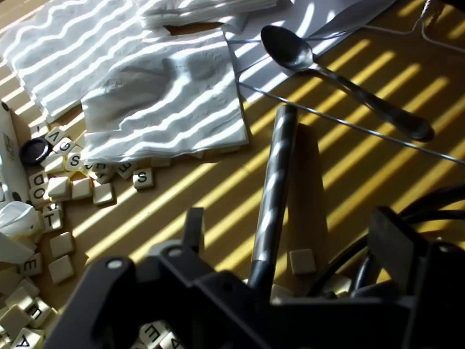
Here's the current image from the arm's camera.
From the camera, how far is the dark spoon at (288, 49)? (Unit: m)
About 0.370 metres.
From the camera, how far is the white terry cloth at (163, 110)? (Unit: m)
About 0.364 metres.
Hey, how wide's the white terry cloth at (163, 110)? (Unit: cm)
About 15.7 centimetres.
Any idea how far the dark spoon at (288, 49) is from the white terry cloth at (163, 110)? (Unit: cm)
About 14.5 centimetres.
